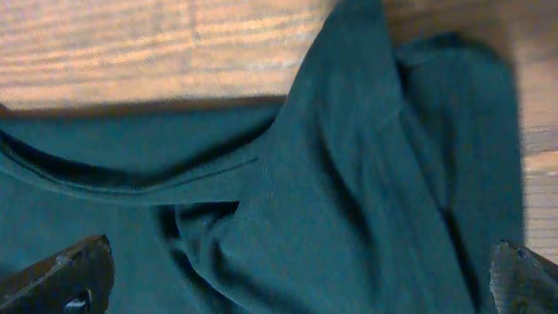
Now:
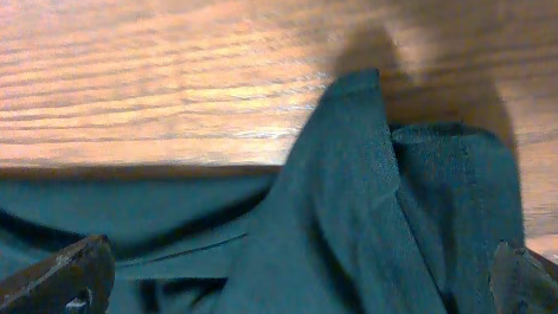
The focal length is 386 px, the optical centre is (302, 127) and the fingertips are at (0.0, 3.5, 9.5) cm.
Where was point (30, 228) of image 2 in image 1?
[58, 163]
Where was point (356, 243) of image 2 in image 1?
[360, 163]
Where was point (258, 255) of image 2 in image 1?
[268, 177]
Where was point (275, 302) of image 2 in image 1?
[285, 222]
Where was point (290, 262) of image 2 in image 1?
[299, 182]
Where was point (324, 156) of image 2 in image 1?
[329, 79]
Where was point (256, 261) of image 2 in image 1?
[266, 183]
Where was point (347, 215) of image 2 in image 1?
[352, 136]
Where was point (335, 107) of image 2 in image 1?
[339, 29]
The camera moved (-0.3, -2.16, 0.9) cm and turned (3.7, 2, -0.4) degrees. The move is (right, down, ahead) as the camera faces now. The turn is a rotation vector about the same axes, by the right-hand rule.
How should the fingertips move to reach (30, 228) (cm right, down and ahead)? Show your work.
In image 1: (58, 163)
Lens distortion: small
Corrected for the turn = (58, 163) rotated by (-3.7, -2, 0.4) degrees = (36, 188)
Disparity in y = 188 - 228 = -40 px
Pixels from centre = 188 - 127 = 61 px
Depth = (focal length * move down - pixels from centre * move ahead) / disparity = (386 * (-2.16) - 61 * 0.9) / (-40) = (-833.76 - 54.9) / (-40) = -888.66 / (-40) = 22.2 cm
Right of the camera: about -15.9 cm
Down from the camera: about 5.9 cm
From the fingertips = (right, down, depth) - fingertips = (-15.9, 5.9, 22.2) - (0.0, 3.5, 9.5) = (-15.9, 2.4, 12.7) cm
Would the fingertips close on that exact spot? no
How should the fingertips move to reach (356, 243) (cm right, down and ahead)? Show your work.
In image 1: (360, 163)
Lens distortion: small
Corrected for the turn = (360, 163) rotated by (-3.7, -2, 0.4) degrees = (346, 188)
Disparity in y = 188 - 243 = -55 px
Pixels from centre = 188 - 127 = 61 px
Depth = (focal length * move down - pixels from centre * move ahead) / disparity = (386 * (-2.16) - 61 * 0.9) / (-55) = (-833.76 - 54.9) / (-55) = -888.66 / (-55) = 16.2 cm
Right of the camera = (x - centre x) * depth / focal length = (356 - 302) * 16.2 / 386 = 2.3 cm
Down from the camera = (y - centre y) * depth / focal length = (243 - 127) * 16.2 / 386 = 4.9 cm
From the fingertips = (right, down, depth) - fingertips = (2.3, 4.9, 16.2) - (0.0, 3.5, 9.5) = (2.3, 1.4, 6.7) cm
Would the fingertips close on that exact spot? no
